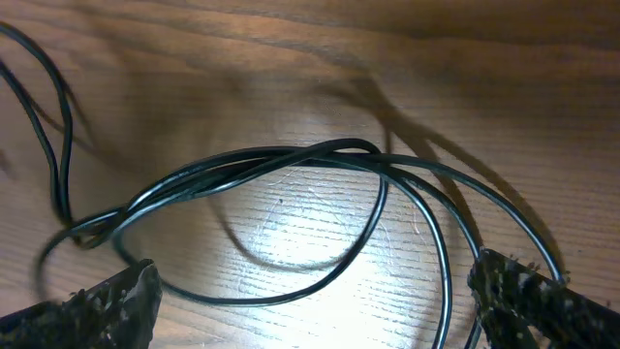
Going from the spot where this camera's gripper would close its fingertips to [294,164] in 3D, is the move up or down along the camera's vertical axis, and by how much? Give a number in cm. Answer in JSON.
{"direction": "up", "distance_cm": 4.0}

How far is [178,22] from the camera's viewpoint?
18.9cm

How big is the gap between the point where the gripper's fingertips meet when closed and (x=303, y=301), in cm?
11.2

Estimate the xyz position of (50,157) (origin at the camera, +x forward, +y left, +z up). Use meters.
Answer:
(0.232, 0.191, 0.012)

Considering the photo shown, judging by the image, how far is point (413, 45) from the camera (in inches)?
6.23

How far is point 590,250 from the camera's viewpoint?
15.2 centimetres

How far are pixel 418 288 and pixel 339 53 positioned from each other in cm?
13.7

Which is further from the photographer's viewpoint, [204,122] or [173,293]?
[173,293]

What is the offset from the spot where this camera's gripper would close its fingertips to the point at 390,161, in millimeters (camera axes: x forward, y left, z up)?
(72, -45, 41)

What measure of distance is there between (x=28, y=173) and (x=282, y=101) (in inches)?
8.50

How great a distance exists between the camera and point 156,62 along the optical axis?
198 mm

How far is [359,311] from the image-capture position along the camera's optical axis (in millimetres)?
188

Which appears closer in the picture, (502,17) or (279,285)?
(502,17)

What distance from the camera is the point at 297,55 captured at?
17.4 cm

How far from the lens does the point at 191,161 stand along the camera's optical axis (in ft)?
0.66

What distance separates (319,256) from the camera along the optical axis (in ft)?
0.62

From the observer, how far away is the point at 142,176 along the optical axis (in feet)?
0.70

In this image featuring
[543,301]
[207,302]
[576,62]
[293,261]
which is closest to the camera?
[543,301]

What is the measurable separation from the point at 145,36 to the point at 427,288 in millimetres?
228

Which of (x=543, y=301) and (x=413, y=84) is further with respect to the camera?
(x=413, y=84)

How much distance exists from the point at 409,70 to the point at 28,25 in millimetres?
260

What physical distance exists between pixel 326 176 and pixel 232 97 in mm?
73

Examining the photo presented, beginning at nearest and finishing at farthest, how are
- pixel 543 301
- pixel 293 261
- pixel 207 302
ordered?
pixel 543 301 < pixel 293 261 < pixel 207 302

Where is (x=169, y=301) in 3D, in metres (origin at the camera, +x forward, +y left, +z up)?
(0.226, 0.100, -0.093)

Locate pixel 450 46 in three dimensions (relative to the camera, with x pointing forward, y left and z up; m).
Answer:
(0.154, -0.071, 0.063)

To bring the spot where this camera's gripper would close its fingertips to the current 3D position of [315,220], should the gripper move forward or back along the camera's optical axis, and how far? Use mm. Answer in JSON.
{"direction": "forward", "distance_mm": 92}

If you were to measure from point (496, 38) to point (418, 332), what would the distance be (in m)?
0.16
